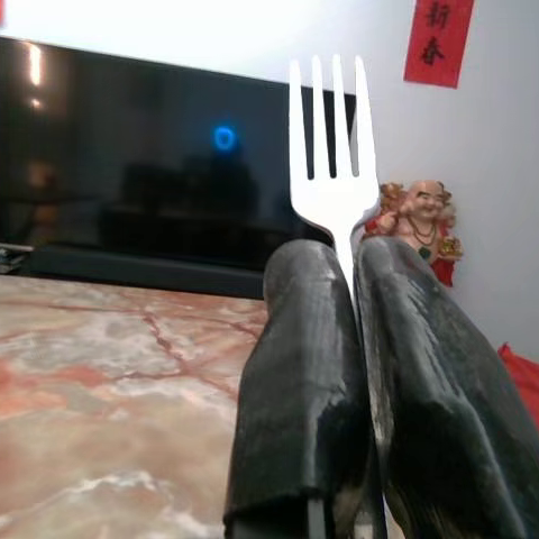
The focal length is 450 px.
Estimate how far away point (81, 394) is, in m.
0.454
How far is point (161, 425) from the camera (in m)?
0.421
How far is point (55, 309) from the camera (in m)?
0.682
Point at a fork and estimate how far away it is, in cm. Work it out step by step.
Location: (335, 204)
Opposite edges: (290, 178), (376, 176)
Size in the image = sqrt((376 - 290)**2 + (178 - 176)**2) = 86 px
True size ~ 2.3 cm
Distance from the camera = focal length * true size / size in the image = 450 * 2.3 / 86 = 12.0 cm
